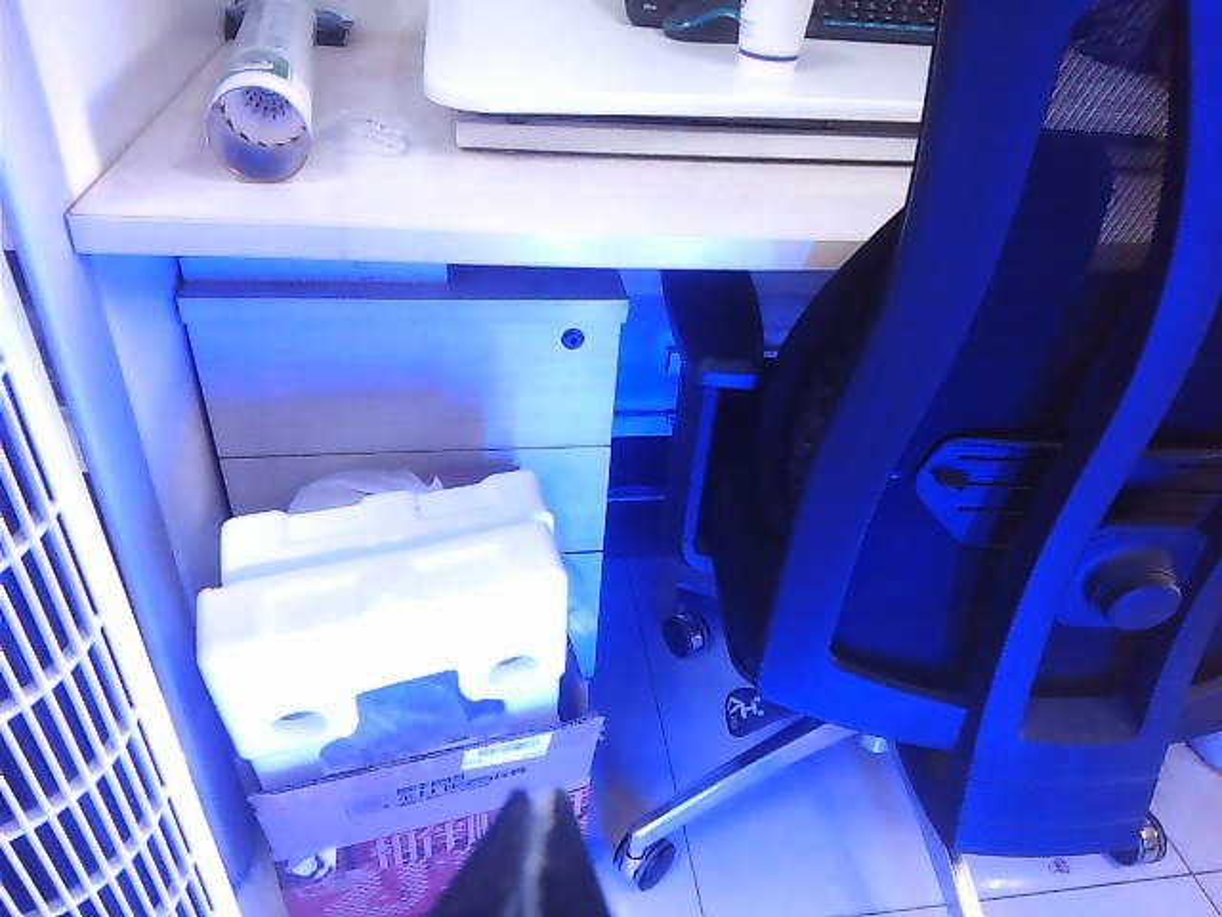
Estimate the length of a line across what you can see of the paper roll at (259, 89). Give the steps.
Actual size ~ 6.2 cm
Edge pixels: (217, 88), (311, 91)
Size in pixels = sqrt((311 - 217)**2 + (91 - 88)**2) = 94 px
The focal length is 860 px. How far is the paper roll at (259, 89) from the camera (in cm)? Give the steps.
Distance = focal length * actual size / size in pixels = 860 * 6.2 / 94 = 56.7 cm
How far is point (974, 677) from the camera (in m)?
0.614
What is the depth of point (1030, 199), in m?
0.432
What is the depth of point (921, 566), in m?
0.595
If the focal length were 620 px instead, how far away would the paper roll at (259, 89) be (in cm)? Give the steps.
Distance = focal length * actual size / size in pixels = 620 * 6.2 / 94 = 40.9 cm
